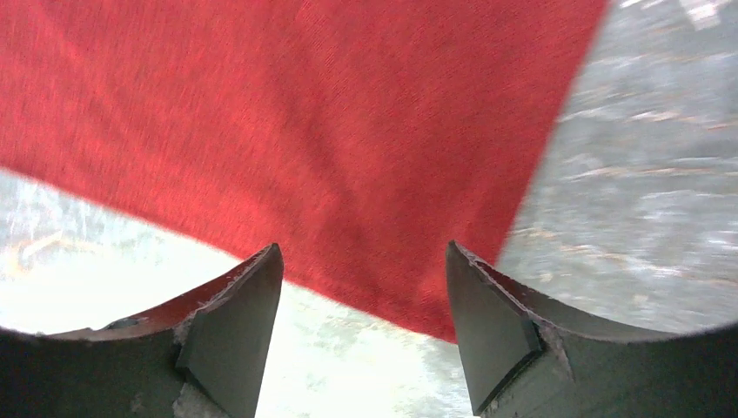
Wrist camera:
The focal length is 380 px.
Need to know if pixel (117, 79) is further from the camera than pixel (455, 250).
yes
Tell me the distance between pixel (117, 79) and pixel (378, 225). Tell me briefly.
That's roughly 14.3 centimeters.
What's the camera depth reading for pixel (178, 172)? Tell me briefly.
About 18.4 centimeters from the camera.
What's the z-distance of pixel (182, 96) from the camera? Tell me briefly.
Pixel (182, 96) sits about 17.5 centimeters away.
